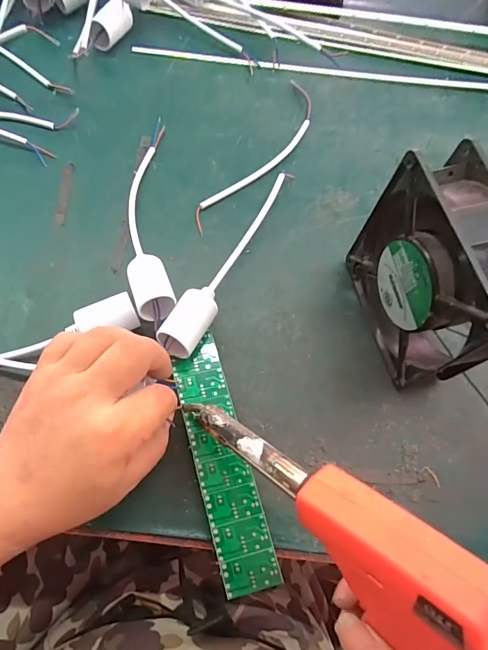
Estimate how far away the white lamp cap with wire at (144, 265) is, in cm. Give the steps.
Endpoints: (159, 119), (155, 330)
True size ≈ 17.4 cm
Size in the image = √((159 − 155)² + (330 − 119)²) = 211 px
Focal length ≈ 400 px
Distance = focal length × true size ÷ size in the image = 400 × 17.4 ÷ 211 = 33.0 cm
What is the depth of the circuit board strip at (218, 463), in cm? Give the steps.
Endpoints: (194, 350), (255, 592)
True size ≈ 17.0 cm
Size in the image = √((255 − 194)² + (592 − 350)²) = 250 px
Distance = focal length × true size ÷ size in the image = 400 × 17.0 ÷ 250 = 27.2 cm
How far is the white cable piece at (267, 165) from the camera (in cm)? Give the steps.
Endpoints: (307, 93), (201, 234)
True size ≈ 16.6 cm
Size in the image = √((307 − 201)² + (234 − 93)²) = 176 px
Distance = focal length × true size ÷ size in the image = 400 × 16.6 ÷ 176 = 37.7 cm
